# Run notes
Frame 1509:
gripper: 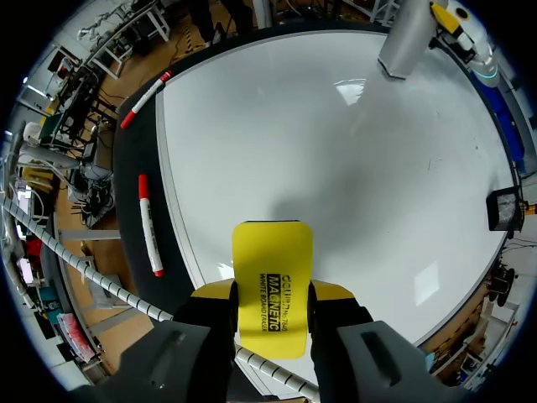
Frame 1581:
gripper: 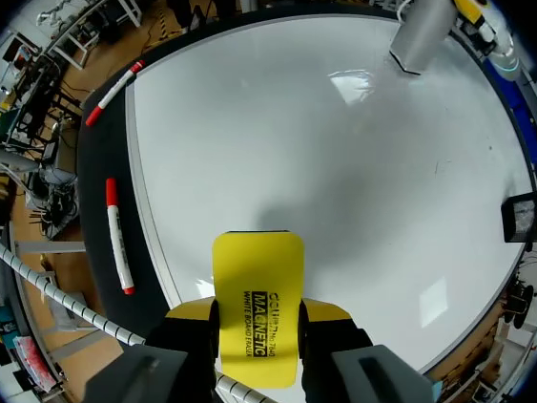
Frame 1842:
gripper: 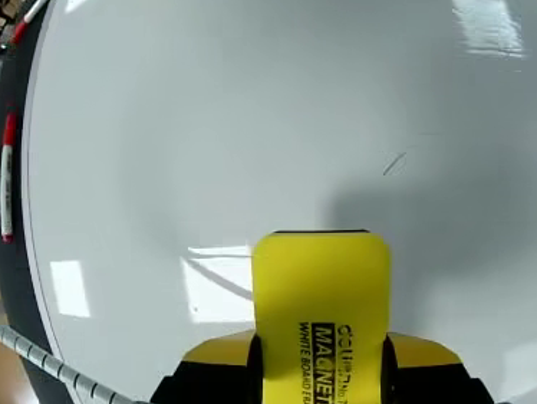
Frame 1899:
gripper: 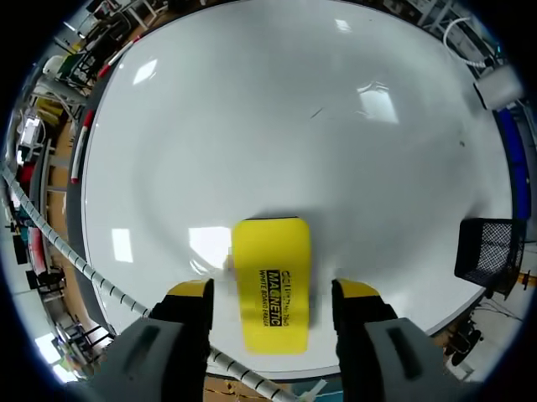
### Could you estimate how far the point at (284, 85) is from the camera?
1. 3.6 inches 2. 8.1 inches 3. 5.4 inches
3.

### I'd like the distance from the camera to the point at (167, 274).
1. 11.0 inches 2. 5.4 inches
2.

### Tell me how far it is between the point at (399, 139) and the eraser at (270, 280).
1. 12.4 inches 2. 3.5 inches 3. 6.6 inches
3.

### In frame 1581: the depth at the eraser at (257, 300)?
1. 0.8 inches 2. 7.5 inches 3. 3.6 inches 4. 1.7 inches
3.

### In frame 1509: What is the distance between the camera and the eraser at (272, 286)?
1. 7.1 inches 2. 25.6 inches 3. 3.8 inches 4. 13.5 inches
3.

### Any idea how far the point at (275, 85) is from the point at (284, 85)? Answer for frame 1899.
0.3 inches

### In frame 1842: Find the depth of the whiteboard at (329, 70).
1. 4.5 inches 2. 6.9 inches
2.

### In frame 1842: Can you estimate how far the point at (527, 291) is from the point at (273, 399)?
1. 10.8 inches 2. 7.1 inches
2.

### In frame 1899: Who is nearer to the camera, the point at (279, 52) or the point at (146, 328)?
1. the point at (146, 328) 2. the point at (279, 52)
1.

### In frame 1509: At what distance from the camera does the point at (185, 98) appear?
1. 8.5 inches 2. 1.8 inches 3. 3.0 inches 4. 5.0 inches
1.

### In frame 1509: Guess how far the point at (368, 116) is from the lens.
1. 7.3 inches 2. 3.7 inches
1.

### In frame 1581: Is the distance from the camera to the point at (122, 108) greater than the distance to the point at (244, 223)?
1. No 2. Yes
2.

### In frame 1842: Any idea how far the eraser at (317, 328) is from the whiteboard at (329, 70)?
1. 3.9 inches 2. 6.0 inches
2.

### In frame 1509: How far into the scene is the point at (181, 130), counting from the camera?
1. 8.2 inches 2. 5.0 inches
1.

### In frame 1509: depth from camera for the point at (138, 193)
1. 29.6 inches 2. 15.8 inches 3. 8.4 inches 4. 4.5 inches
3.

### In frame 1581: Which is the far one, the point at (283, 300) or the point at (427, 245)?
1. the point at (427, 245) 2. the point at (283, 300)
1.

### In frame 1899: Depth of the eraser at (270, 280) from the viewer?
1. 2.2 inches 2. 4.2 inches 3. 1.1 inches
2.

